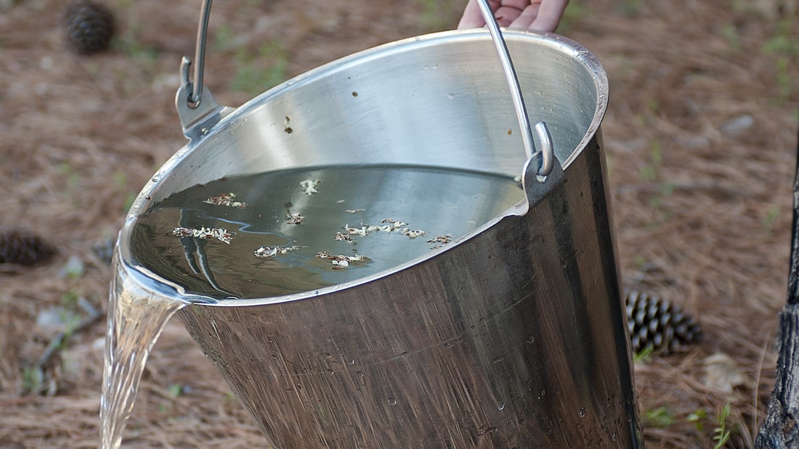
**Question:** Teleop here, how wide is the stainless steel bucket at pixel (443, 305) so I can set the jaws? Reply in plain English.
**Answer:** The real-world width of the stainless steel bucket at pixel (443, 305) is close to 29 centimetres.

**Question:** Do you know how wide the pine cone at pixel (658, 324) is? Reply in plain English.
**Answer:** The physical width of the pine cone at pixel (658, 324) comes out to 7 centimetres.

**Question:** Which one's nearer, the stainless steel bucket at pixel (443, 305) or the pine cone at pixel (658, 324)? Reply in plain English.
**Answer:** From the camera's viewpoint, the closer of the stainless steel bucket at pixel (443, 305) and the pine cone at pixel (658, 324) is the stainless steel bucket.

